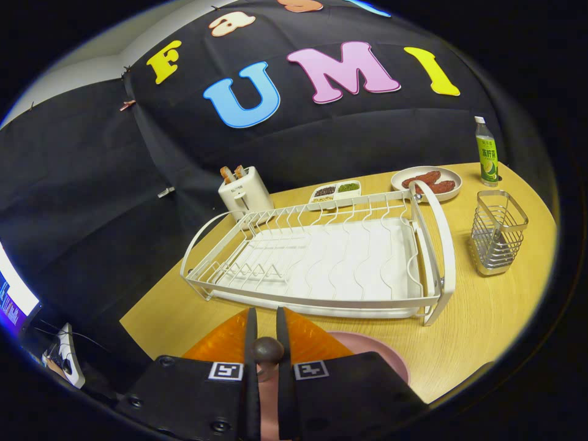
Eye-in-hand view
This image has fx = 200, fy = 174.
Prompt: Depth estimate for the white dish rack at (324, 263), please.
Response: ~0.353 meters

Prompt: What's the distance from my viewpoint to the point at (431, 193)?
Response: ~0.194 meters

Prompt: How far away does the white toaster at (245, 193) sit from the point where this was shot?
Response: ~0.537 meters

